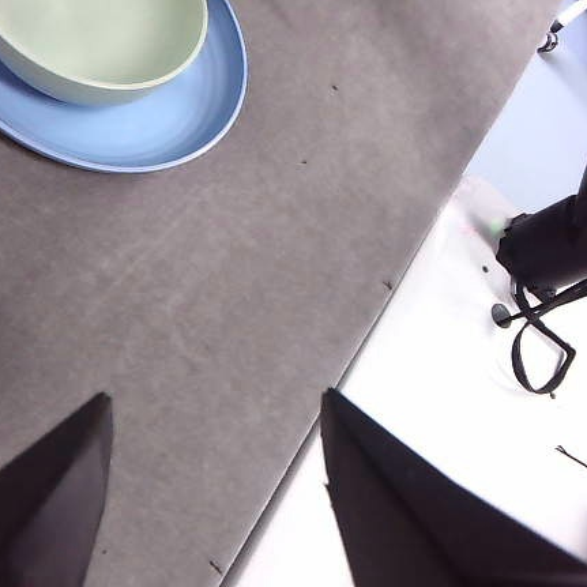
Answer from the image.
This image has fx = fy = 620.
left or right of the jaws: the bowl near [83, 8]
left
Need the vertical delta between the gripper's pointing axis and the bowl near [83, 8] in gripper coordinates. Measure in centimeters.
8.3 up
